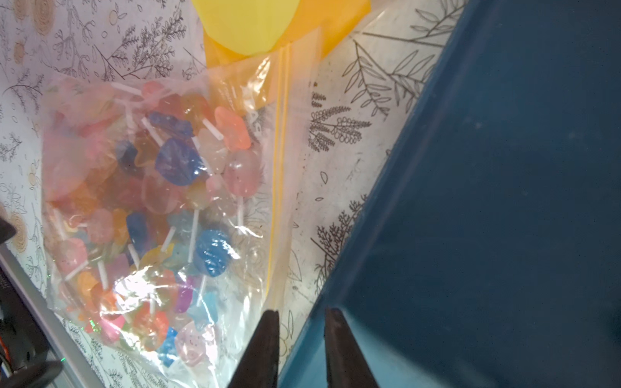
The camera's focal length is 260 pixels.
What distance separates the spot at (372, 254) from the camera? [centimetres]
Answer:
about 11.0 centimeters
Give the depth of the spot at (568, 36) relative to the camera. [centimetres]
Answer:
about 7.7 centimeters
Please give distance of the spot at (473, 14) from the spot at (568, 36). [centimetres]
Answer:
about 2.6 centimeters
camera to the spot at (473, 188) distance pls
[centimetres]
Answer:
about 9.2 centimeters
